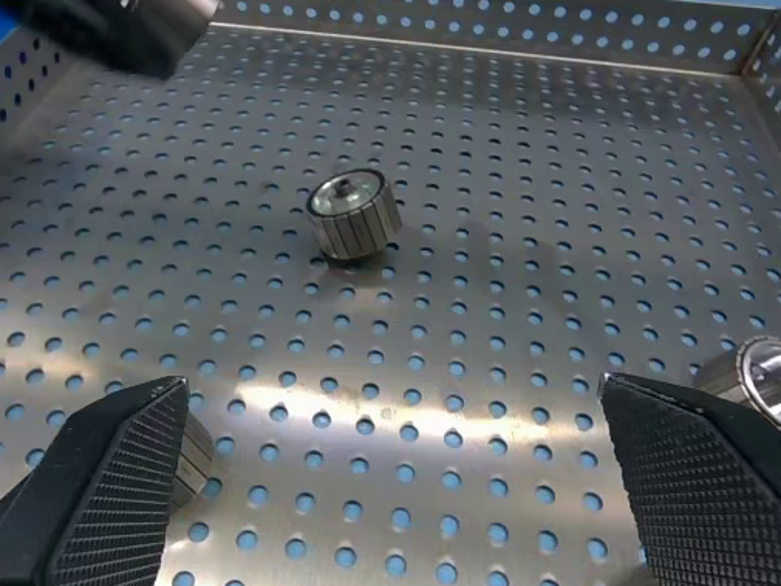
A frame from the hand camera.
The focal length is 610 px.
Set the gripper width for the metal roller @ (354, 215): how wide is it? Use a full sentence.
The real width of the metal roller @ (354, 215) is roughly 36 millimeters.

